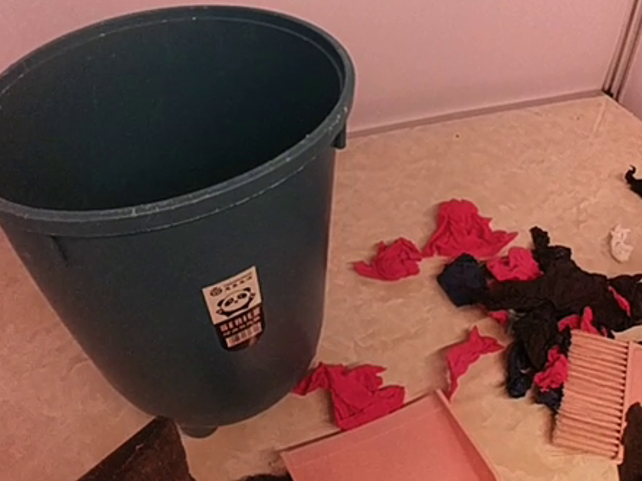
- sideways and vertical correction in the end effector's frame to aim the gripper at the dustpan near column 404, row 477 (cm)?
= right by 0.5, then down by 27.8
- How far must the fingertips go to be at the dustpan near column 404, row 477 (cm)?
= 32.5
